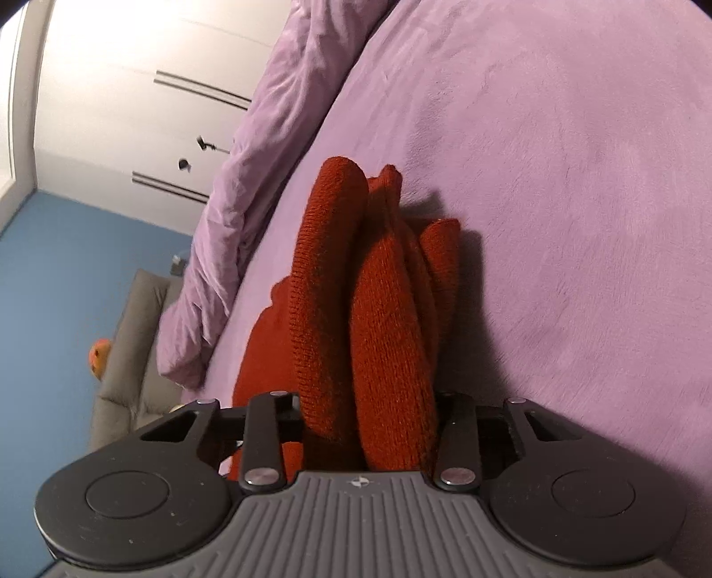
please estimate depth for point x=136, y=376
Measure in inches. 56.2 in.
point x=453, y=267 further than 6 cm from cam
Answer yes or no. Yes.
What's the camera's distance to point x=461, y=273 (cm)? 14.3 cm.
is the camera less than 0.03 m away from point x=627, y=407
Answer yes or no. No.
